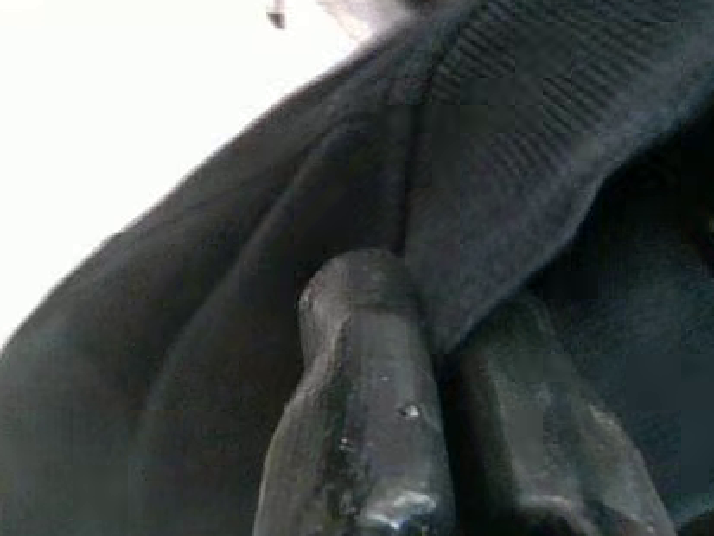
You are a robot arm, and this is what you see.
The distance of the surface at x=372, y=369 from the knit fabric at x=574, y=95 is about 3.5 centimetres.
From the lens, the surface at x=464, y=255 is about 7.5 centimetres away.
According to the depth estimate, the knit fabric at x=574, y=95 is 7.2 centimetres from the camera.
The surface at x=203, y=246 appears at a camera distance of 12.9 centimetres.
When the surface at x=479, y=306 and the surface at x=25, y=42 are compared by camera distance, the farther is the surface at x=25, y=42.
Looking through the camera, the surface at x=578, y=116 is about 7.1 centimetres away.
